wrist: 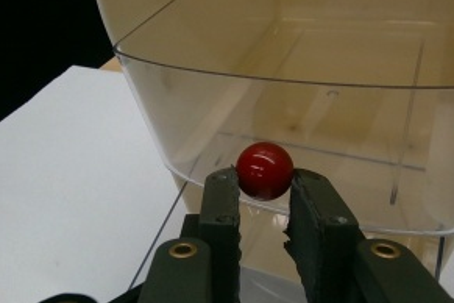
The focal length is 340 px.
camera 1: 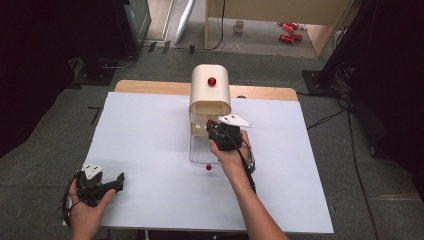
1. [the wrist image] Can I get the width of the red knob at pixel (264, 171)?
1.8 cm
